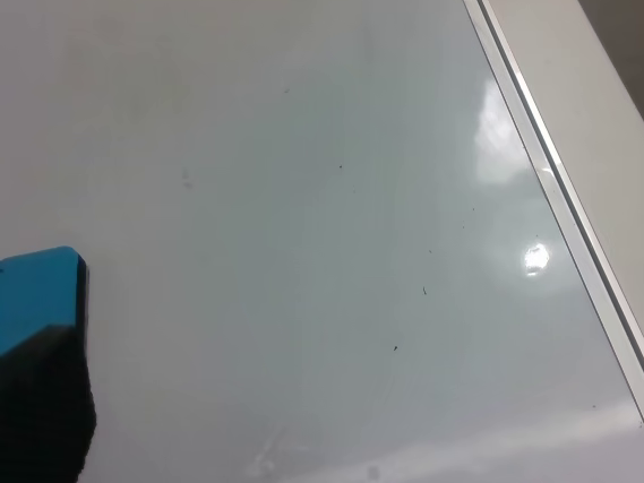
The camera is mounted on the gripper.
The arm's lateral step to align the jaws with the whiteboard at (283, 111) is 5.5 cm to the left.
Looking down the gripper's axis, the fingertips are behind the whiteboard at (283, 111) by 35.7 cm.
Measured at the fingertips, my distance to the eraser at (41, 285) is 32.9 cm.
